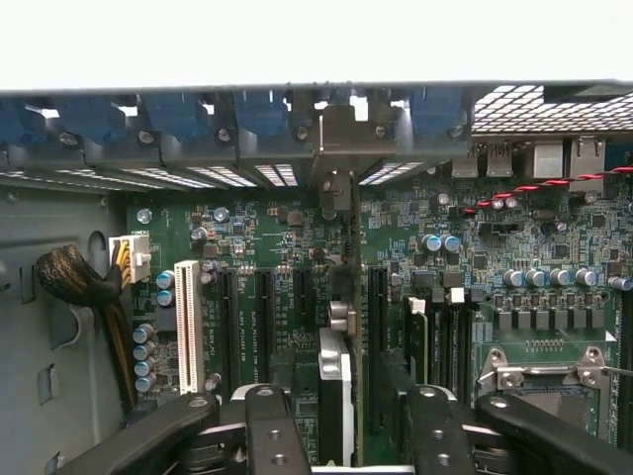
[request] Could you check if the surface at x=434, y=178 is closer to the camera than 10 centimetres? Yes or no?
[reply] no
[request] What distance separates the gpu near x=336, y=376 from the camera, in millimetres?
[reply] approximately 141 millimetres
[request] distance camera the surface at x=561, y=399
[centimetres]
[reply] approximately 21.9 centimetres
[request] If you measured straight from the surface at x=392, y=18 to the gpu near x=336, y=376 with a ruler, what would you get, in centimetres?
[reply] approximately 11.6 centimetres
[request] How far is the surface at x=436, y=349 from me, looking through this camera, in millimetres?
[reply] approximately 216 millimetres
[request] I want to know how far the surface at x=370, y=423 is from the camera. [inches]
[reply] approximately 8.6 inches
